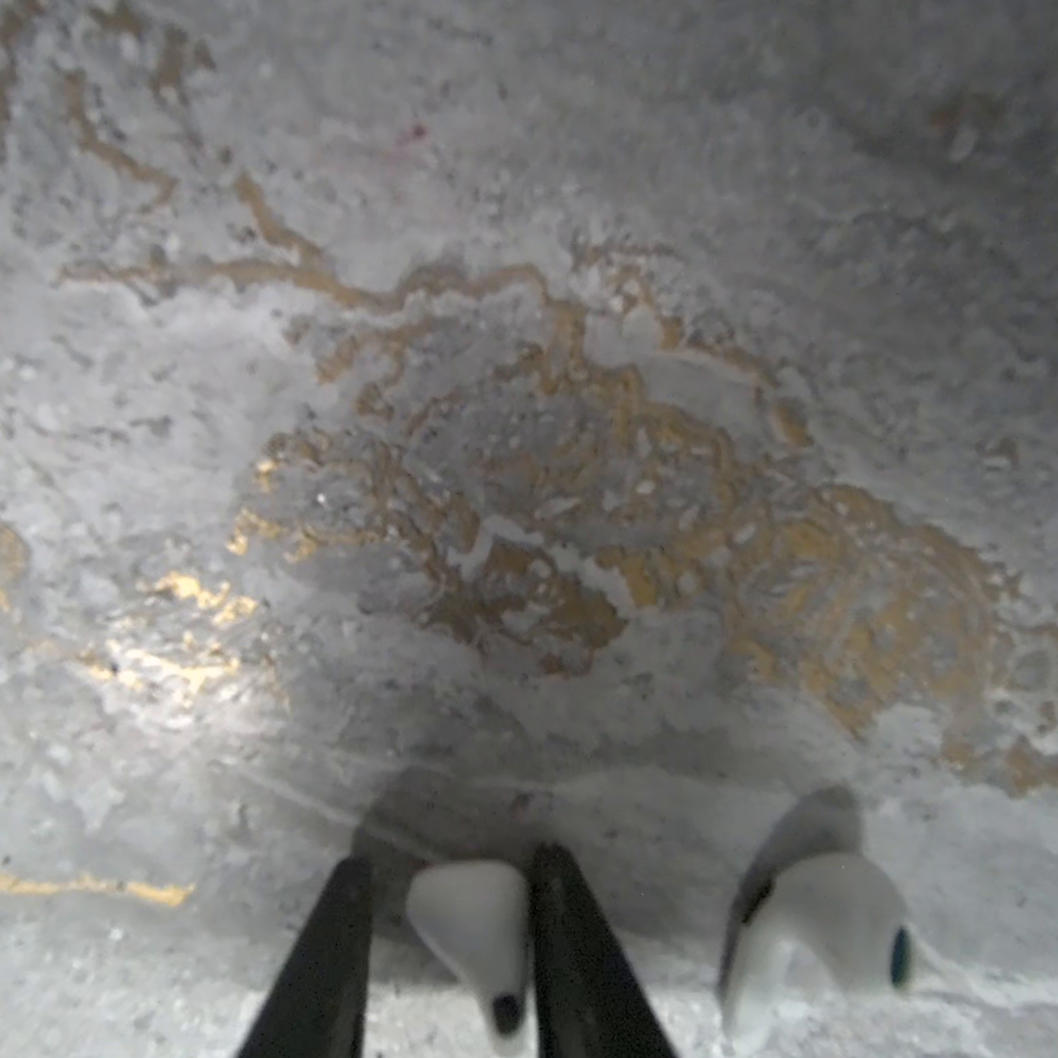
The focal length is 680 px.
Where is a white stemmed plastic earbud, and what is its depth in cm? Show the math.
Position in the image: (831, 907)
Endpoints: (730, 965), (904, 907)
Span in the image = √((904 − 730)² + (965 − 907)²) = 183 px
True span ≈ 2.3 cm
Distance from the camera = focal length × true span / span in the image = 680 × 2.3 / 183 = 8.5 cm
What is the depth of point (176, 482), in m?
0.078
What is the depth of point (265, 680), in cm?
8.4
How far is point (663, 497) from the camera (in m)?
0.079
